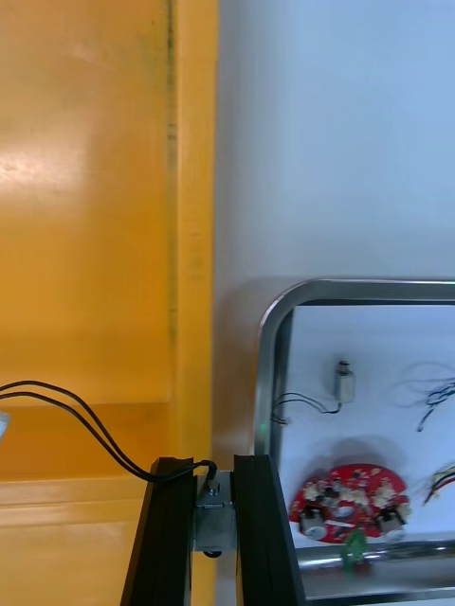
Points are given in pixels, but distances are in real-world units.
**Question:** Distance, pixel [397, 256] to pixel [287, 185]?
**Answer:** Roughly 0.090 m in a straight line.

**Question:** Would you say pixel [397, 256] lies more than 0.6 m from where the camera is? Return a boolean.
**Answer:** false

**Question:** Okay, pixel [132, 461] versus pixel [430, 240]: which one's closer to the camera?
**Answer:** Pixel [132, 461], it seems.

